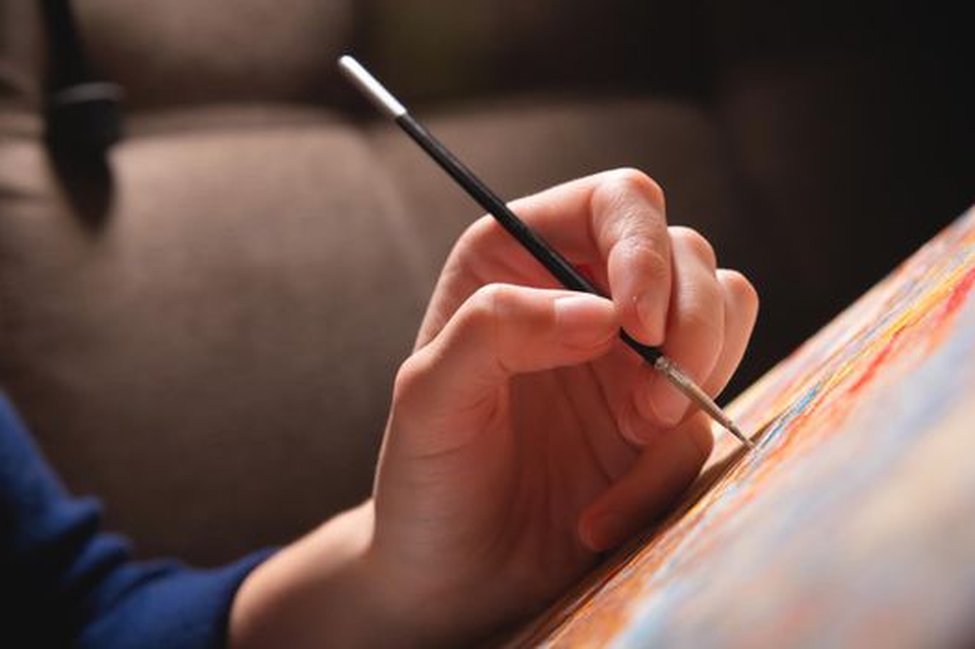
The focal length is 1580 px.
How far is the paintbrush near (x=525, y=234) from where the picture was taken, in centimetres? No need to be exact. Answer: 42 centimetres.
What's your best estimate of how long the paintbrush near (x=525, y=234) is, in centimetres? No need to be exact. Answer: 15 centimetres.
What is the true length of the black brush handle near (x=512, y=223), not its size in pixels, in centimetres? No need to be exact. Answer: 9 centimetres.
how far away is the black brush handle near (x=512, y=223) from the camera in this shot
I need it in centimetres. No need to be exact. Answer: 42 centimetres.
